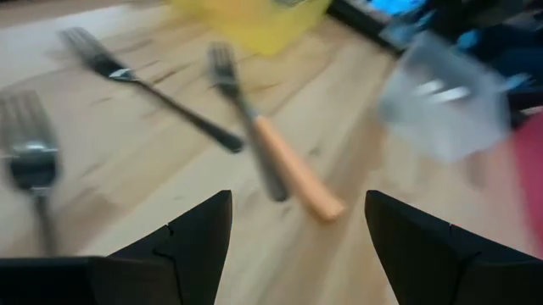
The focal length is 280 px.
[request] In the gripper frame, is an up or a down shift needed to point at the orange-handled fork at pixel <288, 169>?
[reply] Down
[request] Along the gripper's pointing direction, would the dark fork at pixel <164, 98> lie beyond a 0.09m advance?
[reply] Yes
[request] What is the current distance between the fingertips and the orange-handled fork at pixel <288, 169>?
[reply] Approx. 11.7cm
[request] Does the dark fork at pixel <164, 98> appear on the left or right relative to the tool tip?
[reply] Left
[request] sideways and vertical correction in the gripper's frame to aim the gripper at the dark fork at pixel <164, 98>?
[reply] Left by 10.5cm; up by 2.1cm
